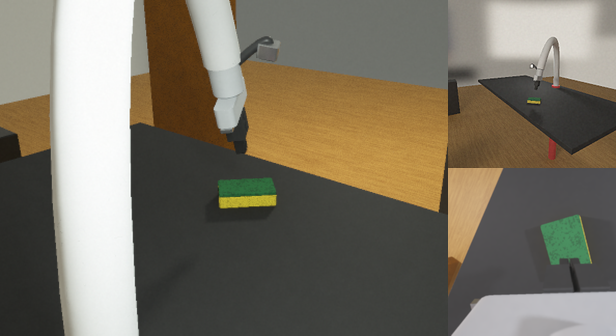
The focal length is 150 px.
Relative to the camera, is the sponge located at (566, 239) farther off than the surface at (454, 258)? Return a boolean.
false
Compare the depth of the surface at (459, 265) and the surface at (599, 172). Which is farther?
the surface at (459, 265)
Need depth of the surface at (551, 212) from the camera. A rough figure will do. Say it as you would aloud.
twenty-five centimetres
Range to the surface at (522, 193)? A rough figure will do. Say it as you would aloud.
twenty-six centimetres
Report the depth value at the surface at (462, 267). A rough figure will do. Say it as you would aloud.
thirty-four centimetres
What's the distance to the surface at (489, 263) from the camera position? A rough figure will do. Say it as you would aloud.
thirty-two centimetres
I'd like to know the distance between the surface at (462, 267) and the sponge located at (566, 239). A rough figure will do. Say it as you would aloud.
twenty-four centimetres
